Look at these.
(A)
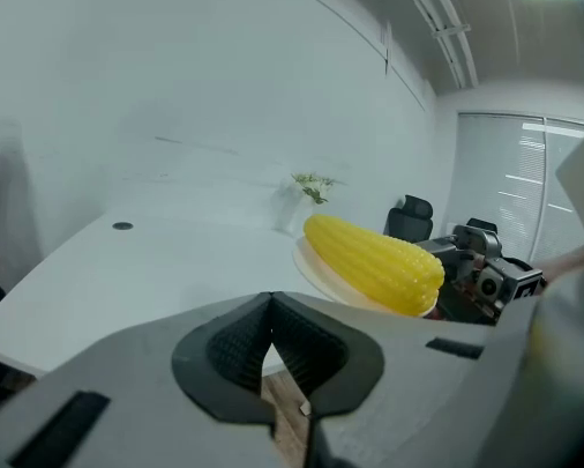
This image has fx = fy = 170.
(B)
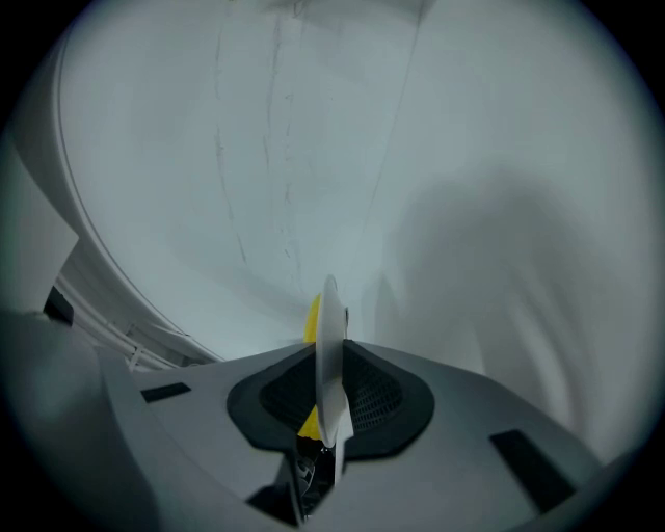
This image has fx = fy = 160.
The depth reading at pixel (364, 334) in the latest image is 257 mm.
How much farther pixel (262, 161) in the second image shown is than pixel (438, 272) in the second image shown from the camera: 139 mm.
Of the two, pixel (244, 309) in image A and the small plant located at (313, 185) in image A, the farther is the small plant located at (313, 185) in image A.
